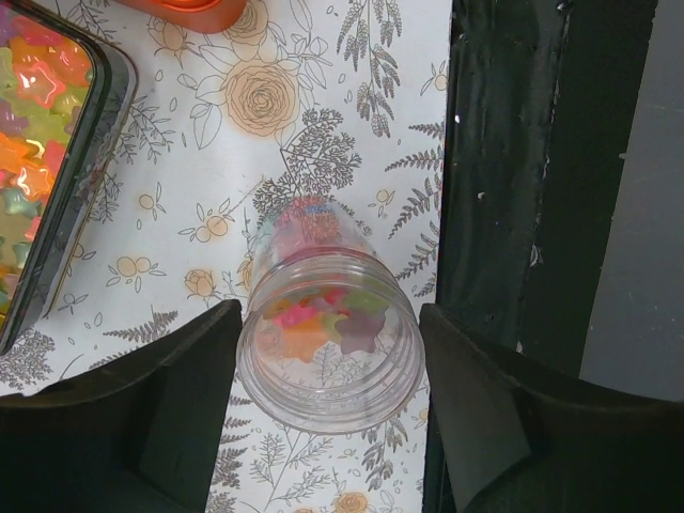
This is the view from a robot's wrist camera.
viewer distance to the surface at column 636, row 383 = 0.340 metres
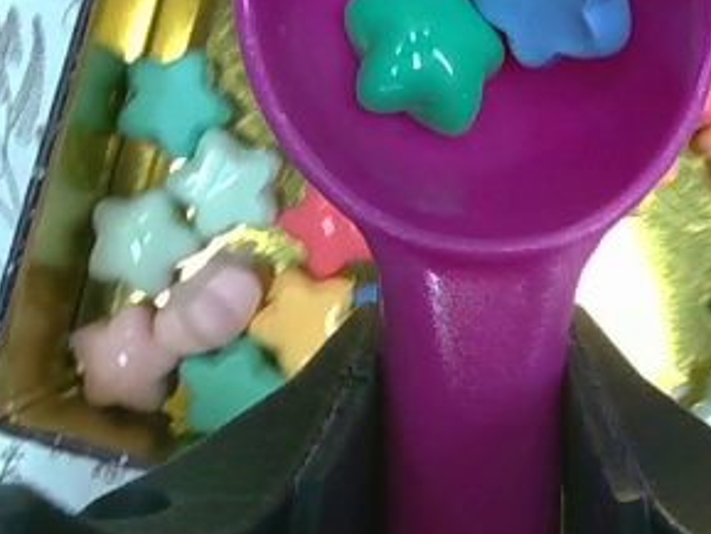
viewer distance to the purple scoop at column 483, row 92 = 0.124 metres
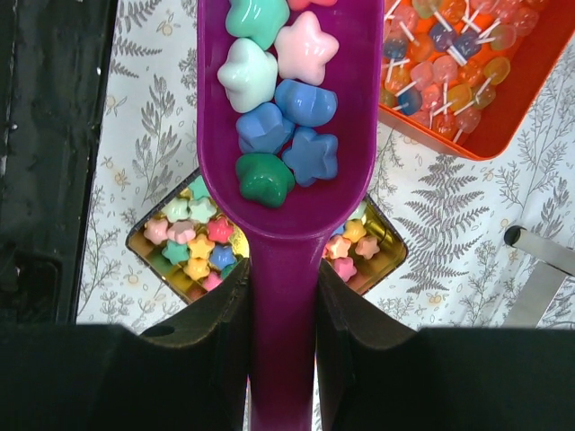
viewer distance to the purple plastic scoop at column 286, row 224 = 0.111 metres
